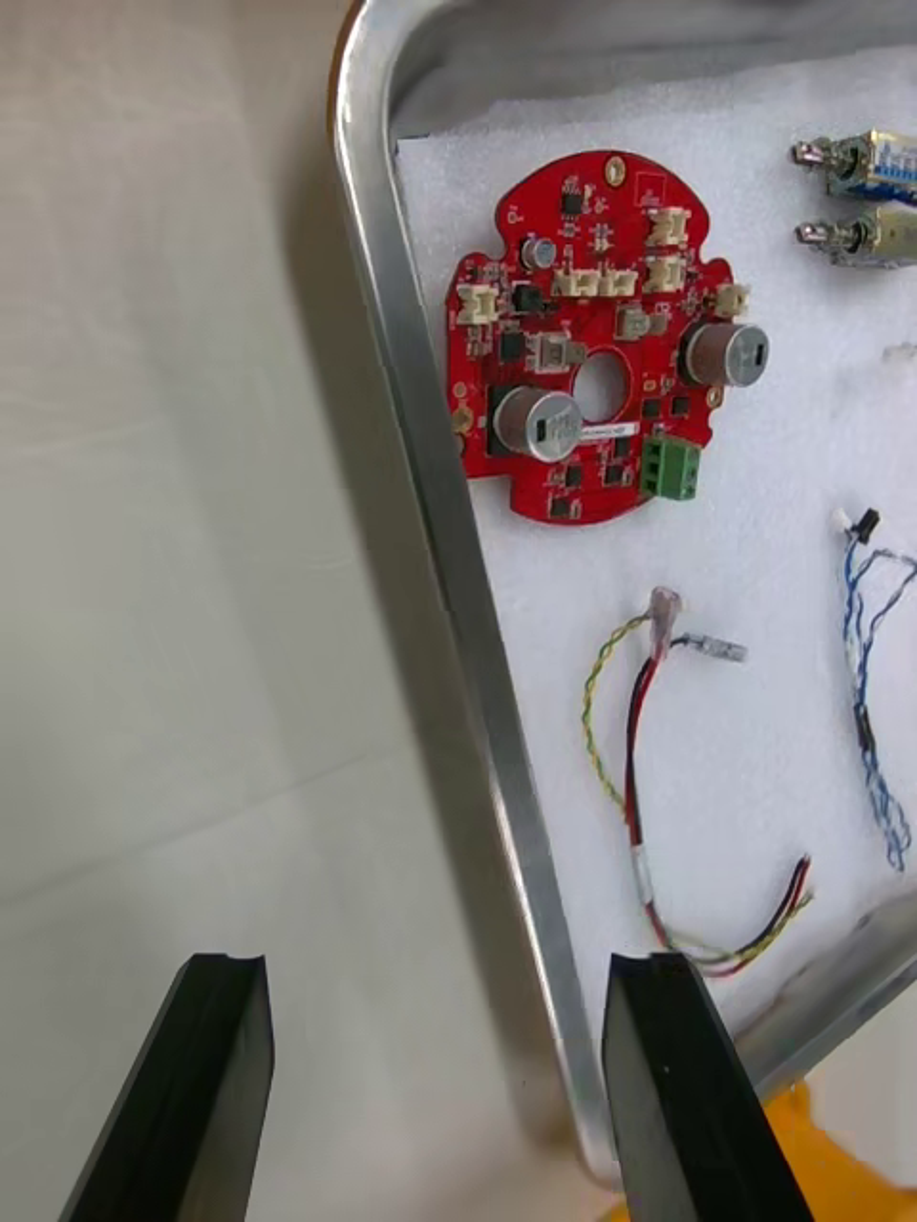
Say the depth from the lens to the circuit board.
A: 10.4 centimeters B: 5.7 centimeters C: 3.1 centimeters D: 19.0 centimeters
D
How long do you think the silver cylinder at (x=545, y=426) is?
2.2 centimeters
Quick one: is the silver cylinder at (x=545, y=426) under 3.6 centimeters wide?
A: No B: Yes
B
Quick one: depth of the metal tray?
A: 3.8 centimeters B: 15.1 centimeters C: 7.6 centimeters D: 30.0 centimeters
B
